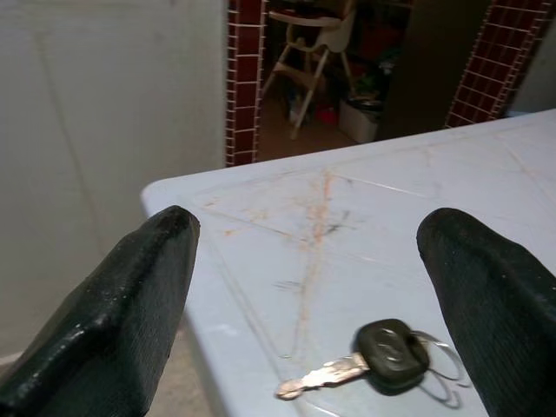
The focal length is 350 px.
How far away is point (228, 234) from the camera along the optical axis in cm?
25.7

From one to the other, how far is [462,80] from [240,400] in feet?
4.268

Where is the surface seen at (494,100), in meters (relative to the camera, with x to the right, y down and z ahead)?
(0.687, -0.319, 1.095)

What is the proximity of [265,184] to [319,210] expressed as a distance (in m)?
0.057

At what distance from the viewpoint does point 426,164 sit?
0.387 meters

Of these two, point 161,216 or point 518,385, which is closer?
point 518,385

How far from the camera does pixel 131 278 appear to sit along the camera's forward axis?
6.4 centimetres

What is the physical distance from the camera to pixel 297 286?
0.731ft

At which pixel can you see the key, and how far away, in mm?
(369, 354), 177 mm

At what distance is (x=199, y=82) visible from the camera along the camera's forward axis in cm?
66.0

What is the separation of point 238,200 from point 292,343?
0.453 feet

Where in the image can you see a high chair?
(313, 48)

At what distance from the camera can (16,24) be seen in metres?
0.506

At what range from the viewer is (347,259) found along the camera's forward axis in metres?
0.248

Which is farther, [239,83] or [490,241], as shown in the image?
[239,83]

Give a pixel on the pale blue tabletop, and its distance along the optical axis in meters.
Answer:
[348, 234], 0.272 meters

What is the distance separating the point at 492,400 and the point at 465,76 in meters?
1.323

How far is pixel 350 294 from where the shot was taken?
222 millimetres

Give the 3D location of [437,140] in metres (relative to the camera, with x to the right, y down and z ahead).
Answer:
(0.207, -0.079, 0.448)

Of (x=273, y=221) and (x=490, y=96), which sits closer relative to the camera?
(x=273, y=221)
